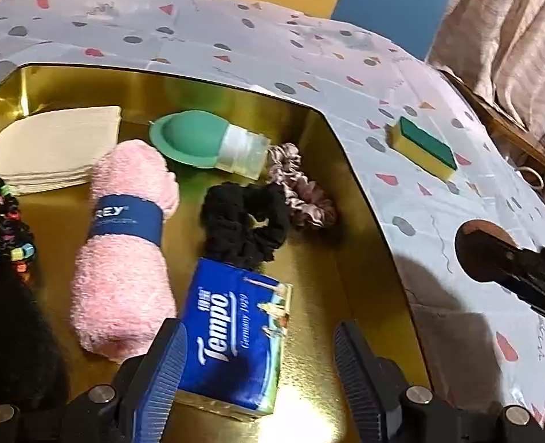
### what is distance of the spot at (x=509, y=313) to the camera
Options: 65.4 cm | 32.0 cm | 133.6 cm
32.0 cm

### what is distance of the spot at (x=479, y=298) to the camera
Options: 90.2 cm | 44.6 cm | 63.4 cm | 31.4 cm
31.4 cm

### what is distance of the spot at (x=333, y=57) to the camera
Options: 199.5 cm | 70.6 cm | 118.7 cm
70.6 cm

